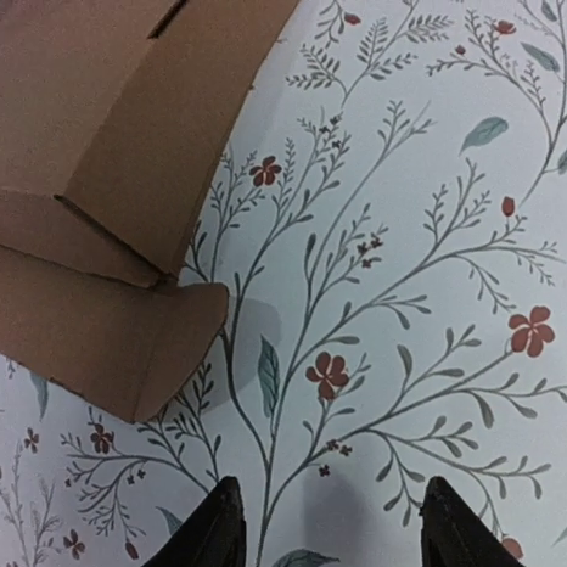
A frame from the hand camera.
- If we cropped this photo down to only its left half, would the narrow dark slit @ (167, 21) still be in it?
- Yes.
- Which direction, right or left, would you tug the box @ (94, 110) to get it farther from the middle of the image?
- Left.
